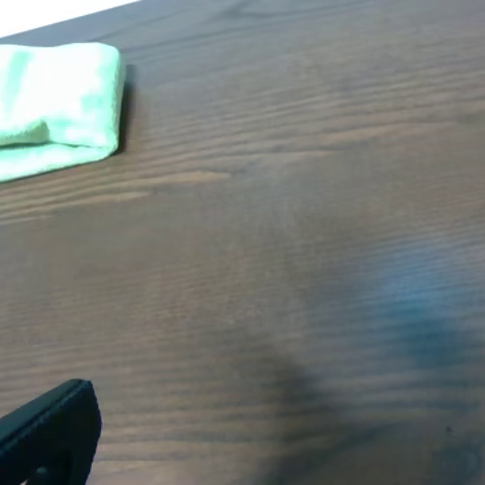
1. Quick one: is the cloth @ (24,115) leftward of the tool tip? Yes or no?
yes
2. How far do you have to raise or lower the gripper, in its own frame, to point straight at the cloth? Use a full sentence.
Aligning the fingers with the cloth, as seen in the wrist camera, takes a vertical move of 12 mm up.
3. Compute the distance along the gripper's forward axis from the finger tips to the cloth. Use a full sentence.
Moving straight along its axis, the tool tip reaches the level of the cloth after 282 mm.
